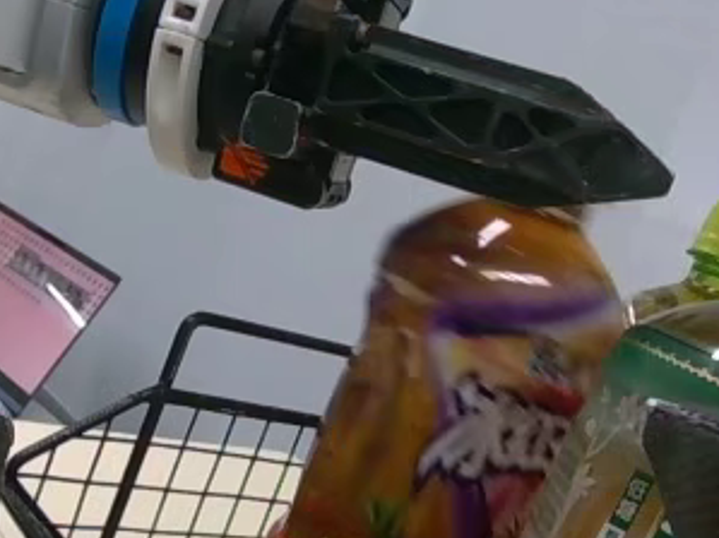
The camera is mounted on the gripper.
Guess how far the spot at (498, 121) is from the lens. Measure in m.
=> ~0.232 meters.
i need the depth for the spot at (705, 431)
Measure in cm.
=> ~9.6 centimeters.
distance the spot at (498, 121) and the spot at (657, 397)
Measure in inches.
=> ~3.6 inches.
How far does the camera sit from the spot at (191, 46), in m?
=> ~0.246 meters.
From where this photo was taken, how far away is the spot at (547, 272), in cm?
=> ~22.1 centimeters.
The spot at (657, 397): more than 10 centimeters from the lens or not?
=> Yes.
